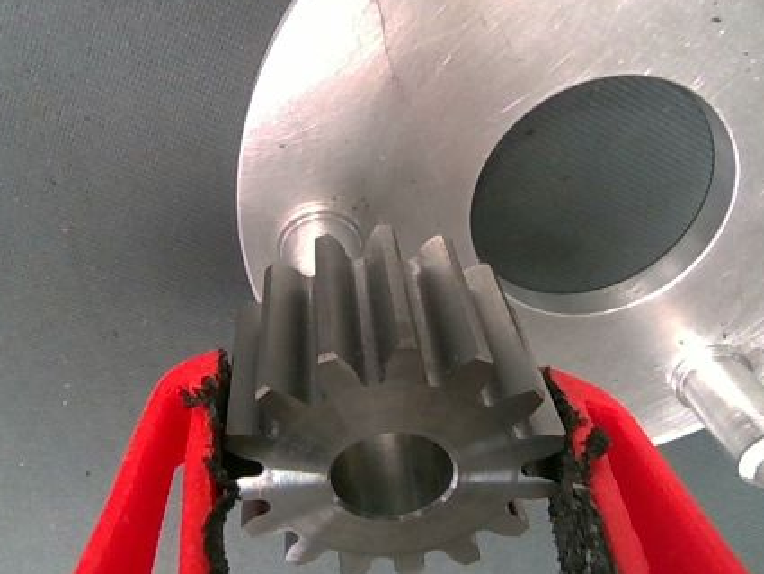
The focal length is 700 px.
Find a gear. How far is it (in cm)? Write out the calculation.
Position in the image: (392, 405)
Edge pixels: (227, 433), (538, 372)
Size in pixels = sqrt((538 - 227)^2 + (433 - 372)^2) = 317 px
Actual size: about 3.6 cm
Depth = focal length * actual size / size in pixels = 700 * 3.6 / 317 = 7.9 cm
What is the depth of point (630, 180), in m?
0.137
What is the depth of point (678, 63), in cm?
12.3
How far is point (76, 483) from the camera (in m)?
0.169
